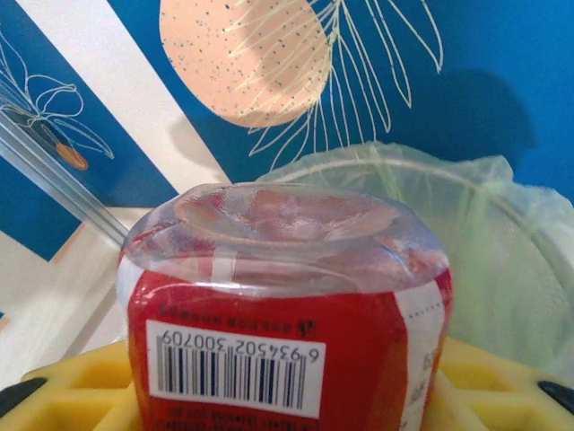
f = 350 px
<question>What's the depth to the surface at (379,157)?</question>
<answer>26 cm</answer>
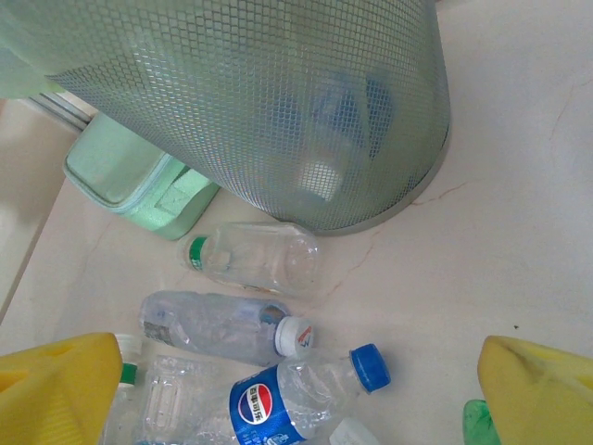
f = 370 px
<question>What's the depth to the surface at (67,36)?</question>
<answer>13 cm</answer>
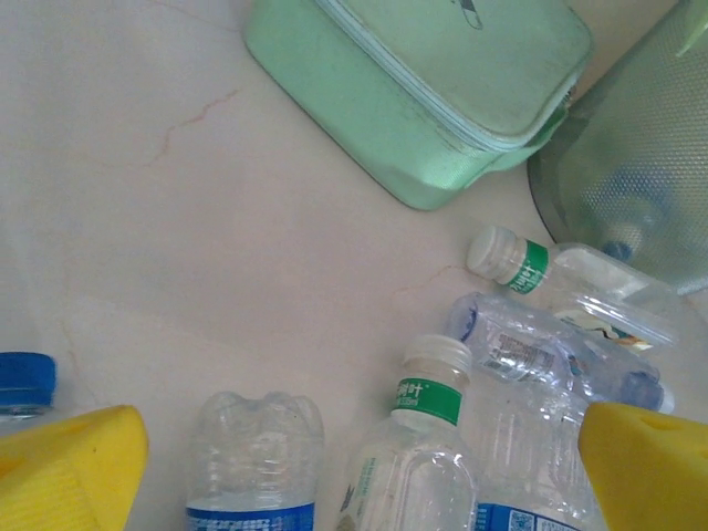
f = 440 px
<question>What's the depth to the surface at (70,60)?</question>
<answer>28 cm</answer>
